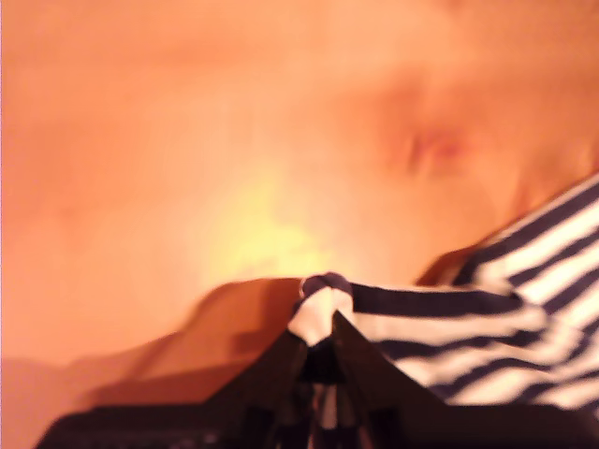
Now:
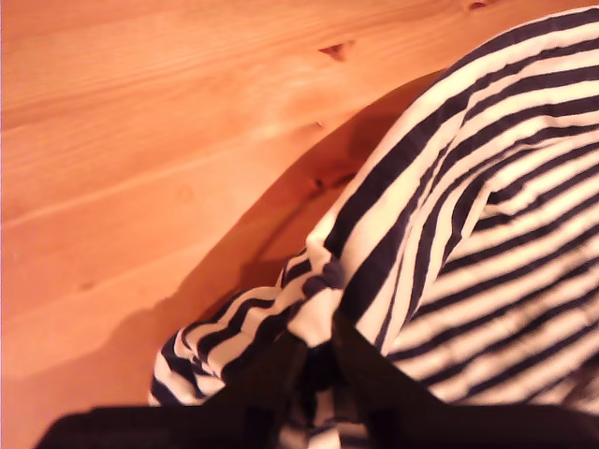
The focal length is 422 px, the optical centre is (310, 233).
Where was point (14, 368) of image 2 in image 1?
out of view
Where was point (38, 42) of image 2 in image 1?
out of view
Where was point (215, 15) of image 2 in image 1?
out of view
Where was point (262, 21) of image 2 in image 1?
out of view
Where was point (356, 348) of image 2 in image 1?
on the gripper
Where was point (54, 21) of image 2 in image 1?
out of view
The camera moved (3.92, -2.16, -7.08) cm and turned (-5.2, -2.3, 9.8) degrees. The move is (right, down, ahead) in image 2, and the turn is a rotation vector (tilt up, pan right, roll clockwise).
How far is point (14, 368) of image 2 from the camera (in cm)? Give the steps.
Match in image 1: out of view, so can't triangulate
Depth by eye ~ 20.9 cm
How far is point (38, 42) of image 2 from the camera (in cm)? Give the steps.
Match in image 1: out of view, so can't triangulate
Depth by eye ~ 23.9 cm
